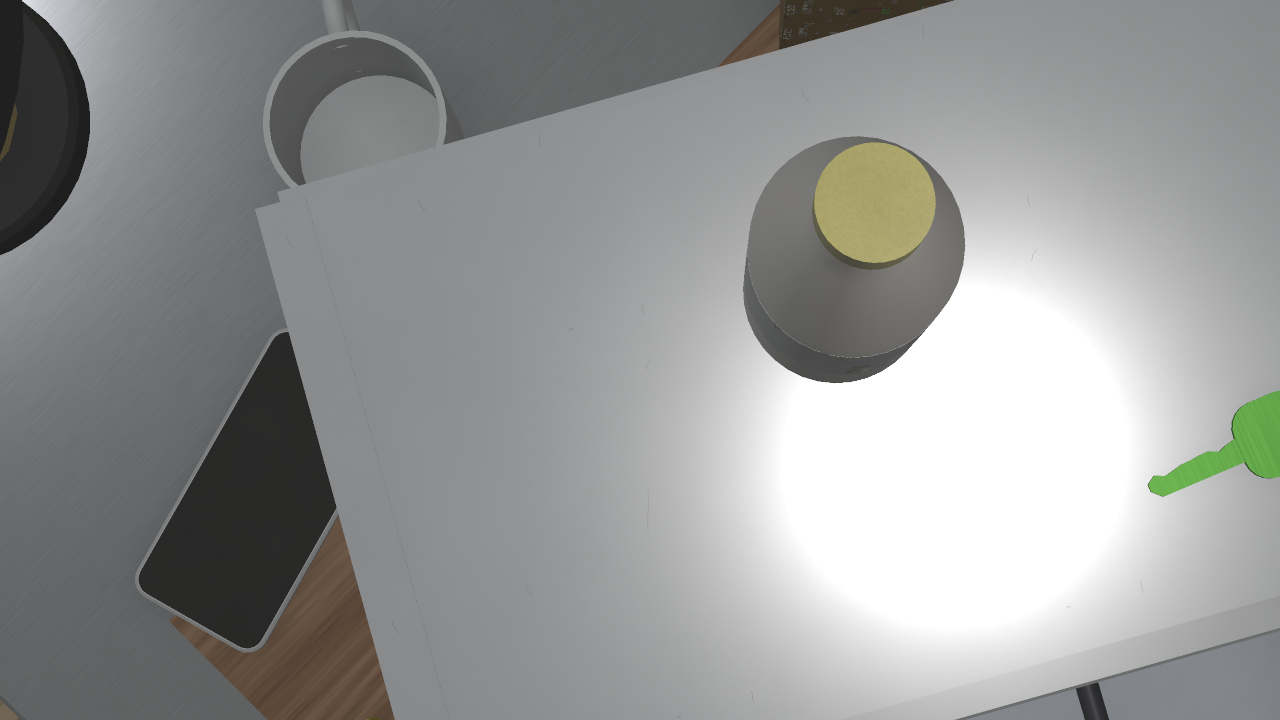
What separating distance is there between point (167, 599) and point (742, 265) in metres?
0.546

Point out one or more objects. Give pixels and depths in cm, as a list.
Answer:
- bottle [850,258]: 76.2 cm

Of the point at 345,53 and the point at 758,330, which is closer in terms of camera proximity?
the point at 758,330

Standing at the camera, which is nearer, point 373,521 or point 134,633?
point 373,521

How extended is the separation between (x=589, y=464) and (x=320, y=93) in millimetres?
514

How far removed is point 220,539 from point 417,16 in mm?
267

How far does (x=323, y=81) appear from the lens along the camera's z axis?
144.2cm

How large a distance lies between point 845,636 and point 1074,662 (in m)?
0.078

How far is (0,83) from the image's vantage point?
4.384 feet

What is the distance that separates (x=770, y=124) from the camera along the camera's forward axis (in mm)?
996

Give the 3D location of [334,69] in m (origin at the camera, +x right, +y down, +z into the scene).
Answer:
(-0.142, -0.135, 1.432)

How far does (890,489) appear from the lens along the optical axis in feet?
3.236

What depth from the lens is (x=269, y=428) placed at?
1.458 metres

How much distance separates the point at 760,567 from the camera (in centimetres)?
98.6

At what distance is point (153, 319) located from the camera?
147.2 centimetres

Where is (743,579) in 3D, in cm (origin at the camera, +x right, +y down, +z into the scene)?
(3.3, 7.0, 98.5)

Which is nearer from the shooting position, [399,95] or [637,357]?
[637,357]

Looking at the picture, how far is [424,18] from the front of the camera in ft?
4.853
